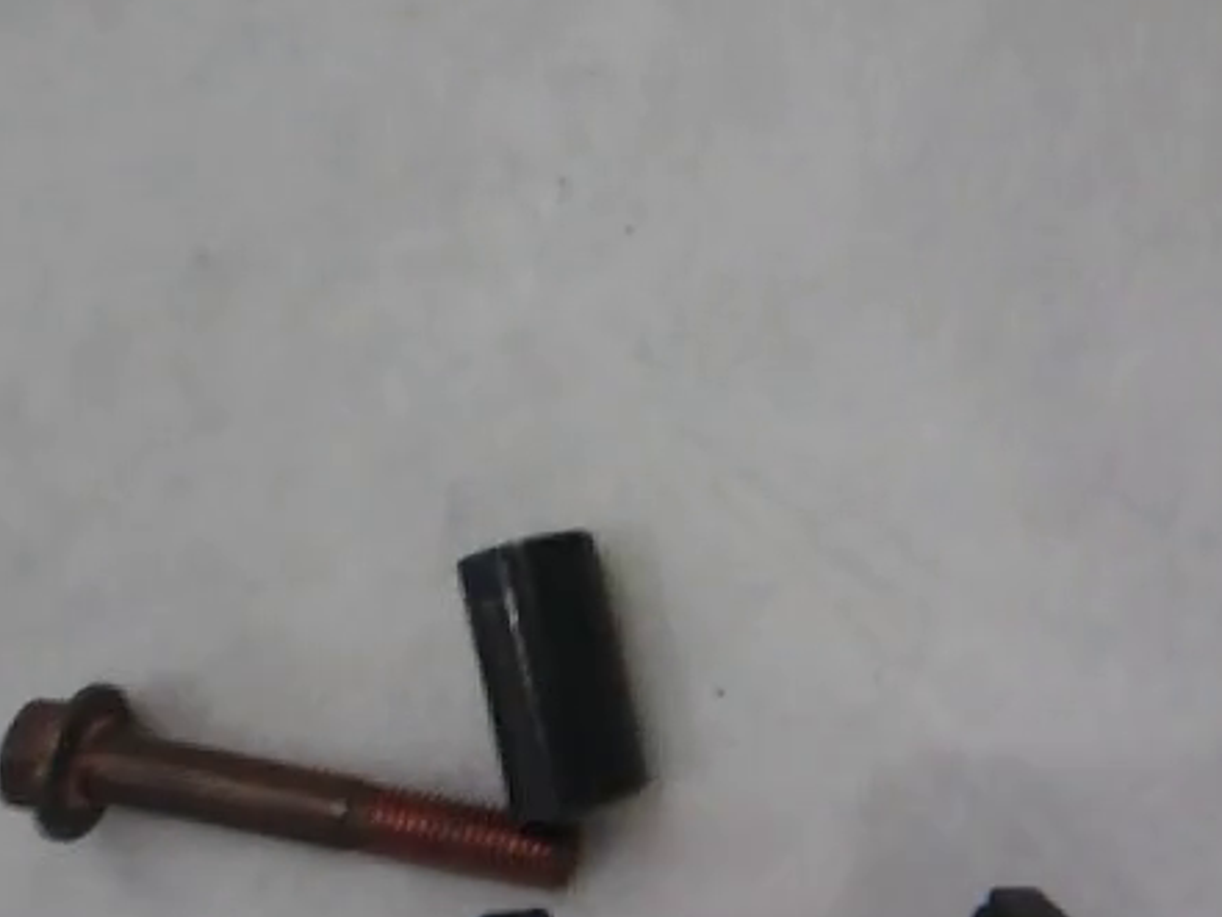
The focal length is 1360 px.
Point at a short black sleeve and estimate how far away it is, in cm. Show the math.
Location: (552, 671)
Edges: (526, 539), (585, 816)
Size in the image = √((585 − 526)² + (816 − 539)²) = 283 px
True size ≈ 3.4 cm
Distance from the camera = focal length × true size ÷ size in the image = 1360 × 3.4 ÷ 283 = 16.3 cm
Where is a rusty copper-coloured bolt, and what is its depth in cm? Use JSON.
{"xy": [289, 793], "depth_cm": 17.3}
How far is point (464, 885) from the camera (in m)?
0.181
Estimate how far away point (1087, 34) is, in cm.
17.2
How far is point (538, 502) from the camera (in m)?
0.180
